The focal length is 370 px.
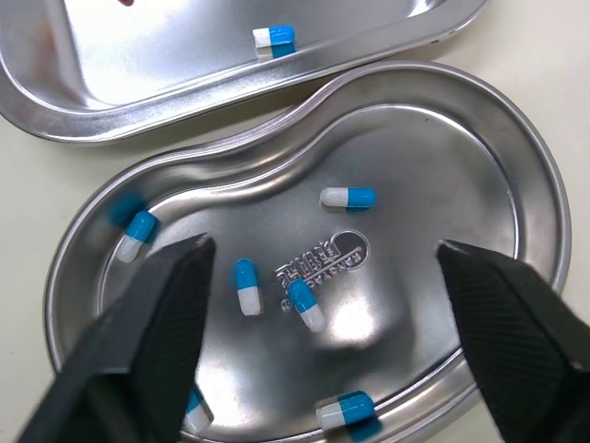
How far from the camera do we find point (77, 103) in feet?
0.50

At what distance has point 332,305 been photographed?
0.14m

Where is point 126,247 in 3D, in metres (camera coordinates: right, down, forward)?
(-0.063, 0.010, 0.137)

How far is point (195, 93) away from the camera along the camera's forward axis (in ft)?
0.44

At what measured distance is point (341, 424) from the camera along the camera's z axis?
121 millimetres

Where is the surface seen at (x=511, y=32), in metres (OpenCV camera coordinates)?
(0.097, -0.084, 0.162)

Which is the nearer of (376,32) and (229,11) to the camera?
(376,32)

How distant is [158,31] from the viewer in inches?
6.71

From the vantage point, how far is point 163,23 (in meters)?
0.17

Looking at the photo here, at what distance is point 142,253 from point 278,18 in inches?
4.86

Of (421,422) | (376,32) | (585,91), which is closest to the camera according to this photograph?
(421,422)

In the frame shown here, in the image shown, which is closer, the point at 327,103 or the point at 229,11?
the point at 327,103

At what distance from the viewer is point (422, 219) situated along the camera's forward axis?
0.15 meters

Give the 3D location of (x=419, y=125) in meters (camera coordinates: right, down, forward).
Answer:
(0.052, -0.040, 0.155)

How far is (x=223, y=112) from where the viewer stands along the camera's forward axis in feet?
0.52

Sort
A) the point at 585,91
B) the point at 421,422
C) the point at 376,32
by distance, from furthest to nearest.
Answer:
the point at 585,91, the point at 376,32, the point at 421,422

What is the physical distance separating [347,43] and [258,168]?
5.9 cm

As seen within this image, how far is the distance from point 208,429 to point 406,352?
75 mm

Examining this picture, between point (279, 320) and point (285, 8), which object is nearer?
point (279, 320)

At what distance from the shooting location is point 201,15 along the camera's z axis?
17.3 centimetres

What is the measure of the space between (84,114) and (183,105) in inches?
1.43

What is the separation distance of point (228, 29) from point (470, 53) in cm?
11.0

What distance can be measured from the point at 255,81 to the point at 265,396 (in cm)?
11.3
